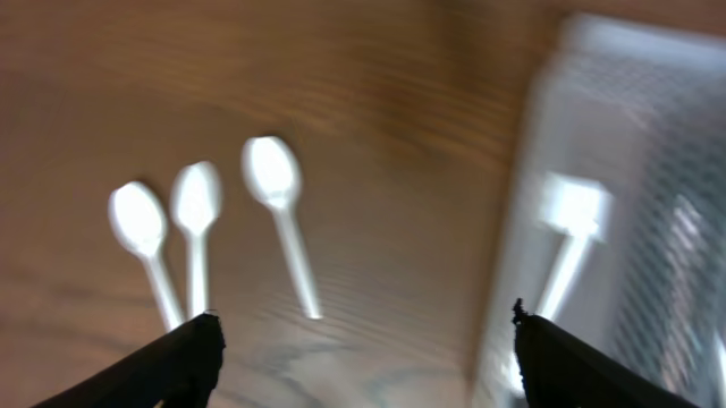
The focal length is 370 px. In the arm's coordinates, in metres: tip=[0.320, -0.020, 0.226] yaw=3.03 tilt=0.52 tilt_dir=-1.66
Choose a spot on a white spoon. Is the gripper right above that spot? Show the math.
White spoon: at (270, 171)
Where the gripper would land: (368, 260)
Gap right in the picture ≈ -0.089 m
Gap up in the picture ≈ 0.080 m
Picture right, in the arm's axes = (cos(yaw), sin(yaw)) = (cos(3.03), sin(3.03)) = (-0.994, 0.111)
Picture up, in the arm's axes = (-sin(yaw), cos(yaw)) = (-0.111, -0.994)
Move = gap right × picture right + gap up × picture up = -0.089 × (-0.994, 0.111) + 0.080 × (-0.111, -0.994) = (0.080, -0.089) m
New position = tip + move = (0.320, -0.020) + (0.080, -0.089) = (0.400, -0.109) m
Distance to move = √(0.080² + (-0.089)²) = 0.120 m
Lined up (within 0.02 m)? 0.120 ≥ 0.02, so no
